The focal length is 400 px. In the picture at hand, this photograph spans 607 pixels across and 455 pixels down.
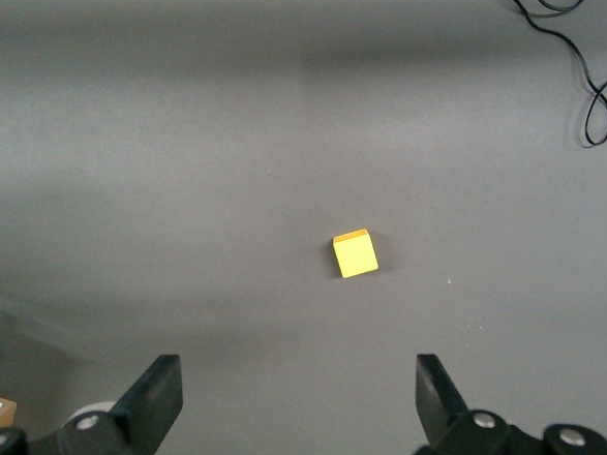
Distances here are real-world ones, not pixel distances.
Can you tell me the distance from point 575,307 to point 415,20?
1.577 ft

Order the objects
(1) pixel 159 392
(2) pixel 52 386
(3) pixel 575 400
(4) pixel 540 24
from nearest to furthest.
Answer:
(1) pixel 159 392, (4) pixel 540 24, (3) pixel 575 400, (2) pixel 52 386

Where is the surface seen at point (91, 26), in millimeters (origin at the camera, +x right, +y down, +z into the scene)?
(-298, -283, 568)

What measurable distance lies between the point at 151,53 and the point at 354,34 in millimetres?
286

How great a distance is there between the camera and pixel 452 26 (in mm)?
540

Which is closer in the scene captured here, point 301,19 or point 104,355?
point 301,19

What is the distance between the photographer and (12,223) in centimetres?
61.4

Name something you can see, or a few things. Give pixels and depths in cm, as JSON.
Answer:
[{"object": "block", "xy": [355, 254], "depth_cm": 54.0}]

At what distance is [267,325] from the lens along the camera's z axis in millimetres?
613

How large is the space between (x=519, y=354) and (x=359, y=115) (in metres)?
0.434

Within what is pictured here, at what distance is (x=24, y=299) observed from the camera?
630 mm

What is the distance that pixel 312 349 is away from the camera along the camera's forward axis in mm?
614

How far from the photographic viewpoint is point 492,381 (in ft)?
1.983

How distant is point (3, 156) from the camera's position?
60.1cm

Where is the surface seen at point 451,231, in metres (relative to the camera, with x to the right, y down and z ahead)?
(0.216, 0.005, 0.577)

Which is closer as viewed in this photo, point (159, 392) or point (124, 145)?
point (159, 392)

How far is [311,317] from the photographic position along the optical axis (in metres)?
0.607

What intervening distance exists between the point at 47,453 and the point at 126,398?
22mm
